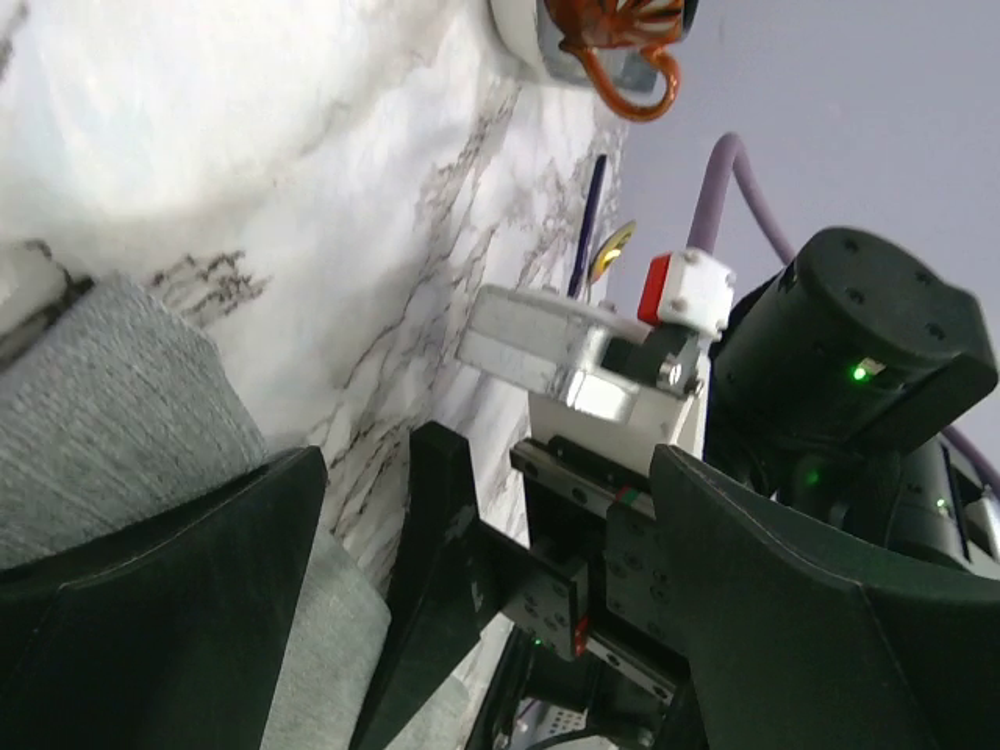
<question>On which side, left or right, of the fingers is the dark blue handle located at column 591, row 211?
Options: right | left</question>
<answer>right</answer>
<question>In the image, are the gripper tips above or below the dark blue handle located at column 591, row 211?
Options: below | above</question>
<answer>below</answer>
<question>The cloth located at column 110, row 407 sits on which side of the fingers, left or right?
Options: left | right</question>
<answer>left</answer>
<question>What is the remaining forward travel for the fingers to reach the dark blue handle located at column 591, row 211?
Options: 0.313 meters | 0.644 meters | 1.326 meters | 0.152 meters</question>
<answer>0.313 meters</answer>
